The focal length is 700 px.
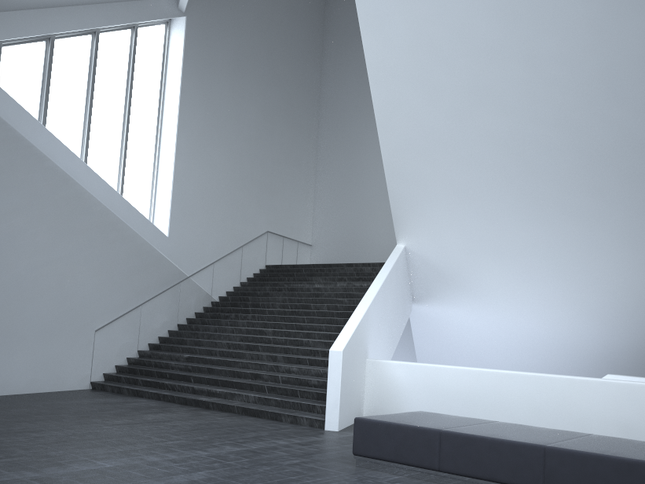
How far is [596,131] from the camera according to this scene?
36.0 ft

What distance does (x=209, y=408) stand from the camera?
12.8 metres

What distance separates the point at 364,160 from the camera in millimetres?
24618

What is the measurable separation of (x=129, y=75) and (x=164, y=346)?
6.69 metres

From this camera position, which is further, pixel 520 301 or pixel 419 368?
pixel 520 301

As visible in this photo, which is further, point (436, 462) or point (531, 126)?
point (531, 126)

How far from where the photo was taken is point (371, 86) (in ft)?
44.4

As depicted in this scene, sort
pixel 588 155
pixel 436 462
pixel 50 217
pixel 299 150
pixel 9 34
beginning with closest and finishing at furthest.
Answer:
pixel 436 462, pixel 588 155, pixel 9 34, pixel 50 217, pixel 299 150

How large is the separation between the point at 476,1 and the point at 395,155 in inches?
171

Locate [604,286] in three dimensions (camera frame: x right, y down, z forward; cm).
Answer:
(545, 86, 1334)

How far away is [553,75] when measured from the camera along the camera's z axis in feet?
35.2

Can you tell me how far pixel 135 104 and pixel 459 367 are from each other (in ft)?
35.3

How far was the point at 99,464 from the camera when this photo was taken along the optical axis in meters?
7.39

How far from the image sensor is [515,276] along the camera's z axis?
14860 millimetres

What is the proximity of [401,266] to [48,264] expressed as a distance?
7.74m

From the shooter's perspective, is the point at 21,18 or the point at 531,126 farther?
the point at 21,18

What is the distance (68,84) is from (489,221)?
960cm

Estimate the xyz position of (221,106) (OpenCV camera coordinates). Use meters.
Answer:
(-2.88, -3.88, 20.13)

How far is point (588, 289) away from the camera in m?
13.7

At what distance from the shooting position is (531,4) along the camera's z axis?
10136mm

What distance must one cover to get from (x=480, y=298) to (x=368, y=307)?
447cm

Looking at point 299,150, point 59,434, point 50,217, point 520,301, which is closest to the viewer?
point 59,434

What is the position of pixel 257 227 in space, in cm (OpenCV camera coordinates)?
(-205, -45, 2199)
